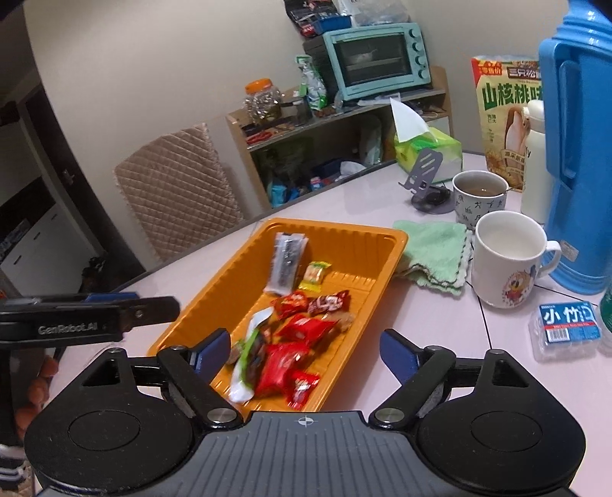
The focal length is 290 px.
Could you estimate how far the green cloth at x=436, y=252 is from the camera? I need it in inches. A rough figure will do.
13 inches

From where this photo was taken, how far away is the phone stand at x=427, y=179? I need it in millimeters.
411 millimeters

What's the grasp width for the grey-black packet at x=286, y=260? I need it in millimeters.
39 millimeters

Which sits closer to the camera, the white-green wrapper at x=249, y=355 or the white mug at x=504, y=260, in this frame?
The white mug

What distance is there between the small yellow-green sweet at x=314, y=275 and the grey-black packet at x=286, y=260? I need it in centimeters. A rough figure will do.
4 centimeters

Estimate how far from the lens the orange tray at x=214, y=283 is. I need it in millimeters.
354 millimeters

